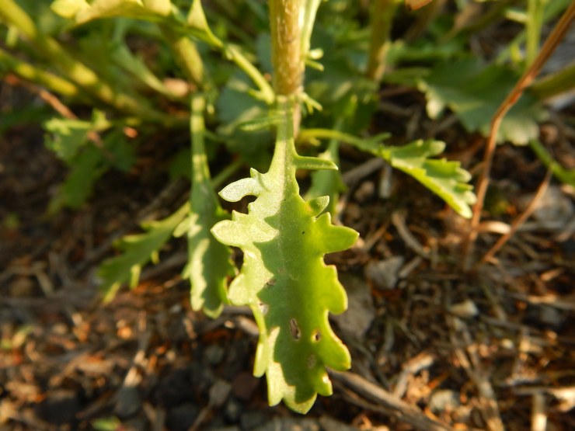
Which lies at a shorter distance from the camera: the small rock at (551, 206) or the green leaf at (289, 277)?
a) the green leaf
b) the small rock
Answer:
a) the green leaf
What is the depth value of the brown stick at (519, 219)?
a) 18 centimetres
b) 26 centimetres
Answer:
a) 18 centimetres
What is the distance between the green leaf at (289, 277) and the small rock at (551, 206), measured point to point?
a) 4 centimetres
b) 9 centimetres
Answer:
b) 9 centimetres
